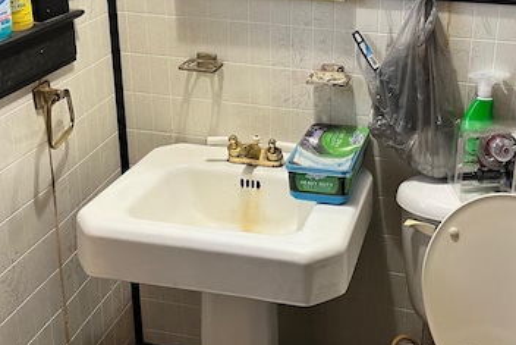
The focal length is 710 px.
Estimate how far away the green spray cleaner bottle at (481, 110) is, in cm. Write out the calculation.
Opposite edges: (493, 69), (464, 162)
Actual size ≈ 21.7 cm
Apparent size = √((493 - 464)² + (162 - 69)²) = 97 px
Distance from the camera = focal length · actual size / apparent size = 710 · 21.7 / 97 = 158.8 cm
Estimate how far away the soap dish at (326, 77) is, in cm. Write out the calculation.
Opposite edges: (308, 76), (351, 79)
Actual size ≈ 10.1 cm
Apparent size = √((351 - 308)² + (79 - 76)²) = 43 px
Distance from the camera = focal length · actual size / apparent size = 710 · 10.1 / 43 = 166.8 cm
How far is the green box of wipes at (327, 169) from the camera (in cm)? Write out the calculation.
Opposite edges: (285, 163), (362, 163)
Actual size ≈ 16.8 cm
Apparent size = 362 - 285 = 77 px
Distance from the camera = focal length · actual size / apparent size = 710 · 16.8 / 77 = 154.9 cm
